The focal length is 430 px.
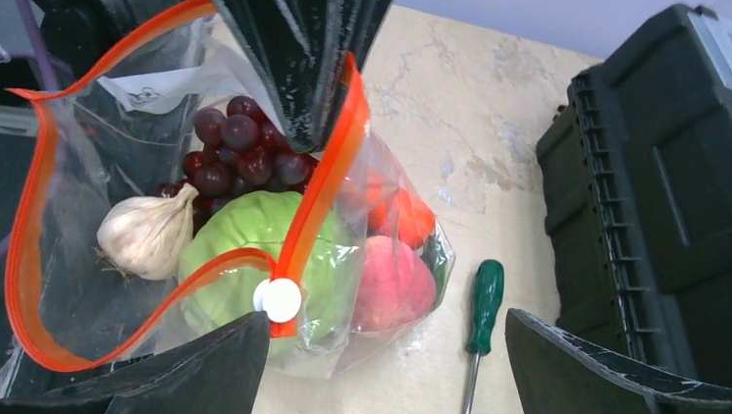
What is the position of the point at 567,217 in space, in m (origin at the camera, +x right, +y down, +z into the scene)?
(0.205, 0.010, 0.420)

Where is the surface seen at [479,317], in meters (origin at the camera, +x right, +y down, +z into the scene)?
(0.097, 0.094, 0.358)

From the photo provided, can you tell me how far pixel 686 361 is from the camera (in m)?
0.25

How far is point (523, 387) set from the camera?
12.1cm

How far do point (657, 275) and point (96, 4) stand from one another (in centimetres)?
40.9

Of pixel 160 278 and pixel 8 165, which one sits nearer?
pixel 160 278

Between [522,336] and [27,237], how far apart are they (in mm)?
197

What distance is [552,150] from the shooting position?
48.7 cm

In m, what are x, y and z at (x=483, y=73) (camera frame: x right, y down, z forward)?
(0.163, -0.186, 0.583)

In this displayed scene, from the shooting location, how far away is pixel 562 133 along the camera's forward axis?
466 millimetres

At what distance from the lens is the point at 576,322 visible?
0.36m

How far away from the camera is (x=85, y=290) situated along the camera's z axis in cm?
20.9

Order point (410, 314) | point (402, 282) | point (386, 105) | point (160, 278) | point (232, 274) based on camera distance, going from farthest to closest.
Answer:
point (386, 105), point (410, 314), point (402, 282), point (160, 278), point (232, 274)

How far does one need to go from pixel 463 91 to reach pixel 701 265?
0.35m

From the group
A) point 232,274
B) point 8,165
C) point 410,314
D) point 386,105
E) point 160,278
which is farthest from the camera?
point 386,105

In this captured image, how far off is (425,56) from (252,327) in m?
0.51

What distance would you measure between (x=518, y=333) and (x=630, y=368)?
0.04m

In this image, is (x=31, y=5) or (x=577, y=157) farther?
(x=577, y=157)

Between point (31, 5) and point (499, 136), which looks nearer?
point (31, 5)

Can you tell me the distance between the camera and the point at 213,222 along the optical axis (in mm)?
225

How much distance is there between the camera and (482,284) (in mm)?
372

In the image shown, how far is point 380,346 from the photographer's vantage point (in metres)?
0.33

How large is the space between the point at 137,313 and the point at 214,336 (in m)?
0.14
